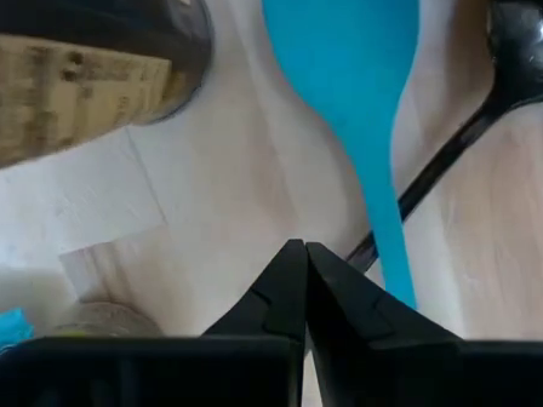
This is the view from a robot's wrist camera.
Imagine wiping the image blank with a sideways stroke beginning at the left border. Does the paper label seen at (40, 69) vanish ahead of the centre point?
Options: no | yes
-> yes
Flicking between left and right images of a stereo camera here, which would appear to jump more: the paper label seen at (40, 69) or the blue spatula seen at (348, 80)?
Options: the blue spatula | the paper label
-> the paper label
Which sideways nudge to the paper label seen at (40, 69) is the risky one with the blue spatula seen at (348, 80) nearby, right or left from the camera's view?
Options: left | right
-> right
Cutting a taut straight cable from the camera to each object, which object, the paper label seen at (40, 69) or the black spoon seen at (542, 32), gets the shorter cable?
Options: the black spoon | the paper label
-> the paper label
Exchanging the black spoon seen at (542, 32) with the blue spatula seen at (348, 80), does the black spoon seen at (542, 32) travel toward the image's right or left side?
Options: left | right
-> left
Taking rightward in the camera view as positive, is the sideways position of the black spoon seen at (542, 32) minus that of the gripper positive or negative?
Options: negative | positive
-> positive
